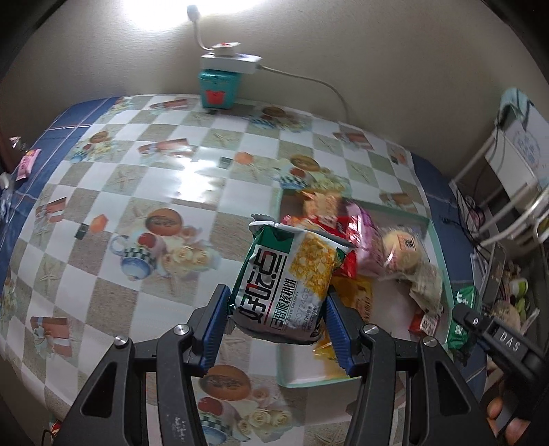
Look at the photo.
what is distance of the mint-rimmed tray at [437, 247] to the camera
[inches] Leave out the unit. 11.4
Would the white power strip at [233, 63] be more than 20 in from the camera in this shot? No
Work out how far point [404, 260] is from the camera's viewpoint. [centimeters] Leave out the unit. 22.7
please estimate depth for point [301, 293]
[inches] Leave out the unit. 4.4
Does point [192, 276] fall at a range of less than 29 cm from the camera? Yes
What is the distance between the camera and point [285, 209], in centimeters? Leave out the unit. 27.3
